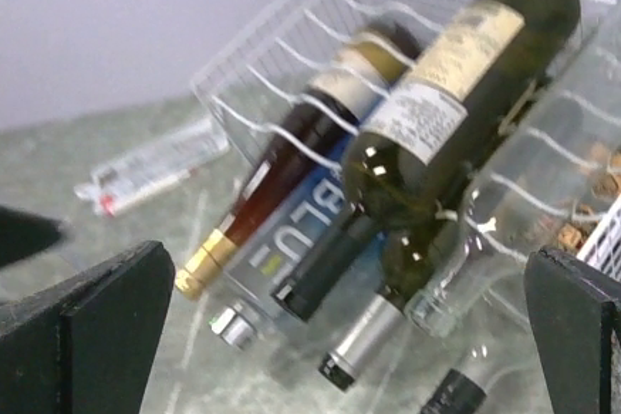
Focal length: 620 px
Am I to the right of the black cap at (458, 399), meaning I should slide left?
No.
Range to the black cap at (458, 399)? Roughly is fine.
About 382 mm.
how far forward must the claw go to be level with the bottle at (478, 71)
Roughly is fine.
About 225 mm.
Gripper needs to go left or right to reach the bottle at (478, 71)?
Right.
